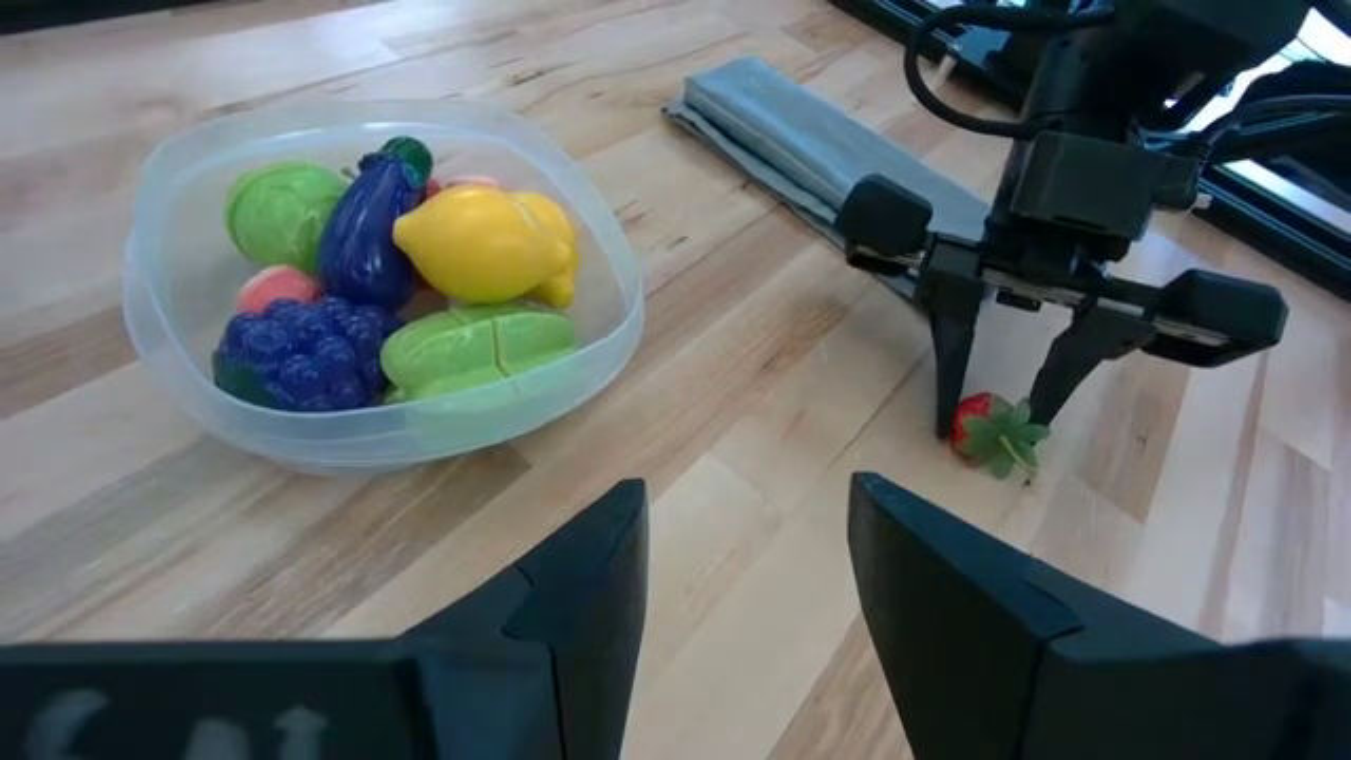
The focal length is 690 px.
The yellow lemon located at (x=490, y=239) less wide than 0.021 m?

no

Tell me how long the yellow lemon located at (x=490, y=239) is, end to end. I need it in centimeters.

7.4 cm

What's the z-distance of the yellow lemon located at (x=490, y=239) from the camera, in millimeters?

248 mm

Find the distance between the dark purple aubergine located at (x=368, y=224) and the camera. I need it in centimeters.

24.7 cm

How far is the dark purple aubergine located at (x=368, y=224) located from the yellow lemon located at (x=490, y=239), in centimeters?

4.5 cm

